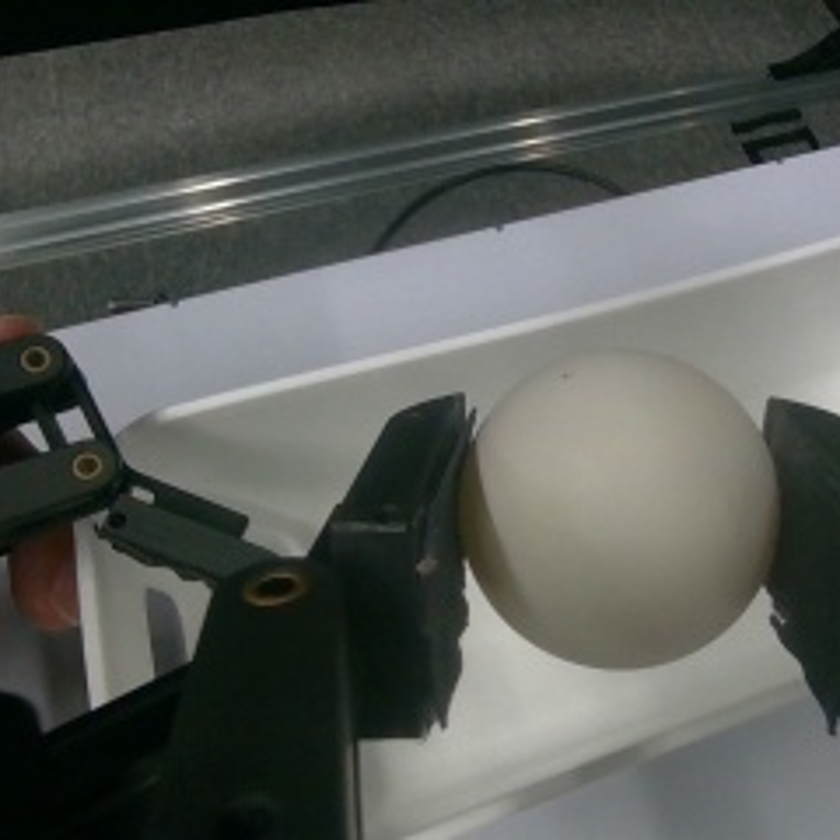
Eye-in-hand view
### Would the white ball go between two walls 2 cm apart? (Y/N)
N

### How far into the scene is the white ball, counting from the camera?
8.3 cm

